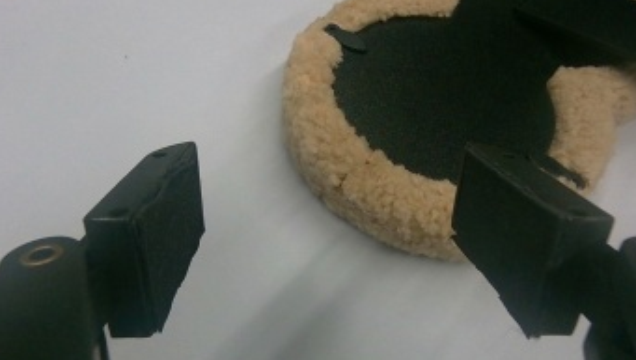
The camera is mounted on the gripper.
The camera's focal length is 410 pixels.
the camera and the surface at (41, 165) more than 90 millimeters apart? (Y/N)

Y.

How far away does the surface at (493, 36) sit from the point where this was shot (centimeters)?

18.7 centimeters.

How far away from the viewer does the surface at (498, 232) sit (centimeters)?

9.0 centimeters.

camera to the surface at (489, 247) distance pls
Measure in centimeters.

9.2 centimeters.

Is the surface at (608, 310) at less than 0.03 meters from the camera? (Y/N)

N.

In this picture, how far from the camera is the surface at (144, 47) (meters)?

0.197 meters.

